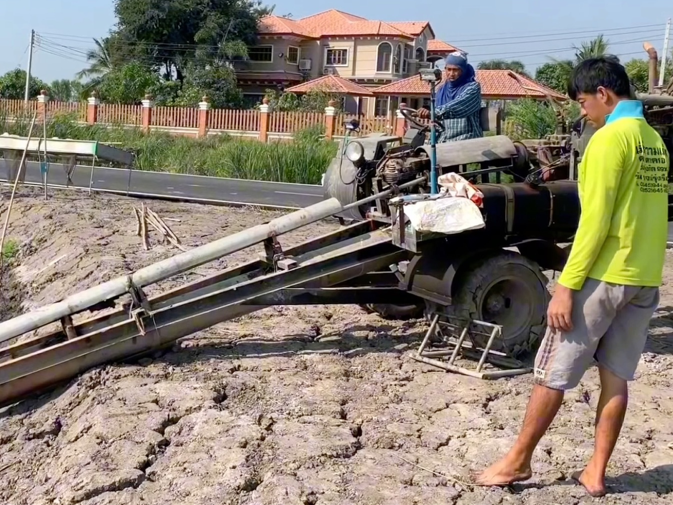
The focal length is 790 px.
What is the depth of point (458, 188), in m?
5.21
